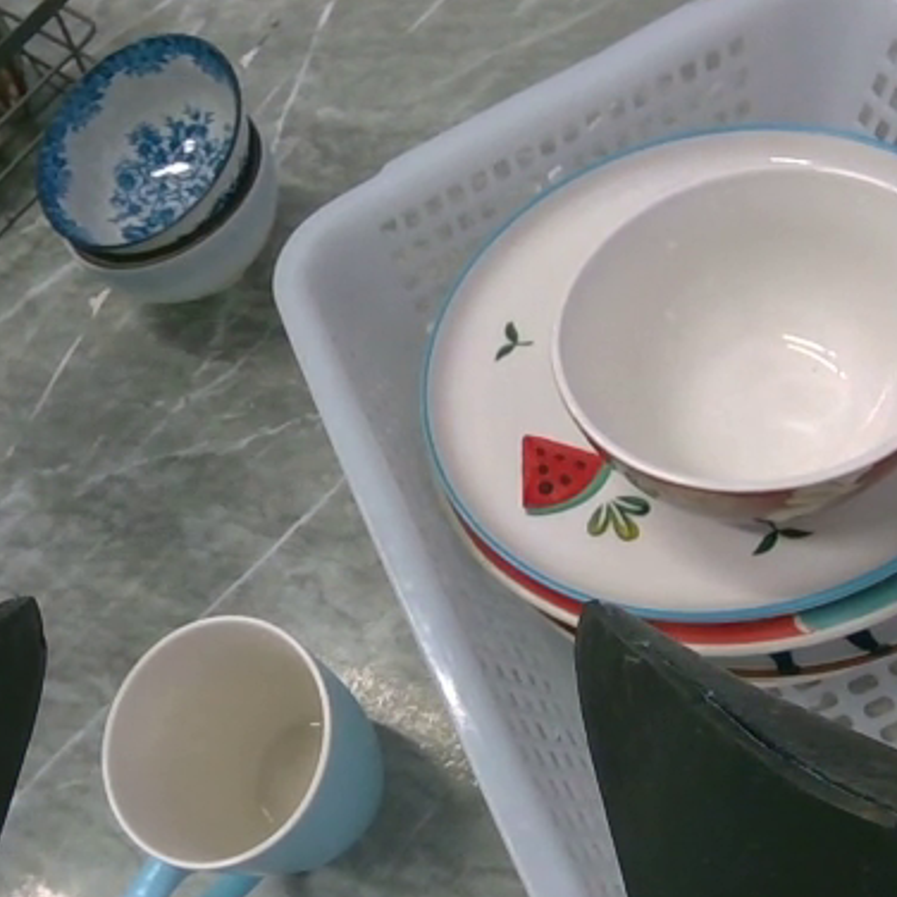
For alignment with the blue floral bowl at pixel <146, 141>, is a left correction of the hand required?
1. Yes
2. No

1

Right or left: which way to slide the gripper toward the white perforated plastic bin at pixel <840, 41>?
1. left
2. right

2

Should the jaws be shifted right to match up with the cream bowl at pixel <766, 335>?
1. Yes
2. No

1

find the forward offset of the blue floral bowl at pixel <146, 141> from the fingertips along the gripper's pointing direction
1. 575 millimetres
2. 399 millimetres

2

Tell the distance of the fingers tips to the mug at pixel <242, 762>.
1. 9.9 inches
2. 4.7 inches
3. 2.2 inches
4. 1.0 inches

1

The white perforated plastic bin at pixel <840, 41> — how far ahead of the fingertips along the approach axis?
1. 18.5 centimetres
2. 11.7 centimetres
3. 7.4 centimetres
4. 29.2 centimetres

4

